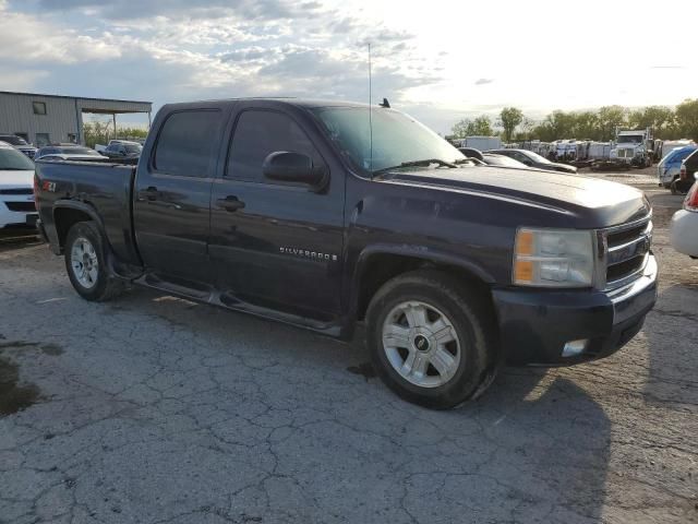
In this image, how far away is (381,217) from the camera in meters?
3.57

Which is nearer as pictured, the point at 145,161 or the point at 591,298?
the point at 591,298

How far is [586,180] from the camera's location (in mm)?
4070

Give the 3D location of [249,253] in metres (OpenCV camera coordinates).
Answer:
(-0.72, -0.06, 4.27)

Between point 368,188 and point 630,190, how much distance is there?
5.80 feet

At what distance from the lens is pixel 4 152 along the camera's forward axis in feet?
34.8

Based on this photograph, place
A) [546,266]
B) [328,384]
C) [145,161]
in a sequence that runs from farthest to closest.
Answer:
[145,161], [328,384], [546,266]

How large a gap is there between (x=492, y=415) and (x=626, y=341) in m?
0.89

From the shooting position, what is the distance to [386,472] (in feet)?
9.70

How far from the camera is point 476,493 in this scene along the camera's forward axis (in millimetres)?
2779

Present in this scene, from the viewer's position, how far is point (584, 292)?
3.16m

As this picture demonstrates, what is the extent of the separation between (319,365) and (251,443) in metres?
1.19

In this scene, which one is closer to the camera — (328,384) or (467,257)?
(467,257)

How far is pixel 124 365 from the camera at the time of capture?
434 centimetres

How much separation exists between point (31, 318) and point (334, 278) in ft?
10.7

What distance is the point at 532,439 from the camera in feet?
10.8

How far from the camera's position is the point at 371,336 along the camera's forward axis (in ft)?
12.4

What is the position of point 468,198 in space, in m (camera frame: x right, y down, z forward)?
(0.67, -0.36, 3.32)

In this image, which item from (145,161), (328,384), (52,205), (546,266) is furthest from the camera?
(52,205)

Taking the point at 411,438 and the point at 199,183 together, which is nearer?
the point at 411,438

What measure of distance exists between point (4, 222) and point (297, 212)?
6738 millimetres

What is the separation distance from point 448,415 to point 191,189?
8.50ft

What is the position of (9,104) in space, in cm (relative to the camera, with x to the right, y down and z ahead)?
(-2661, -1234, 4628)
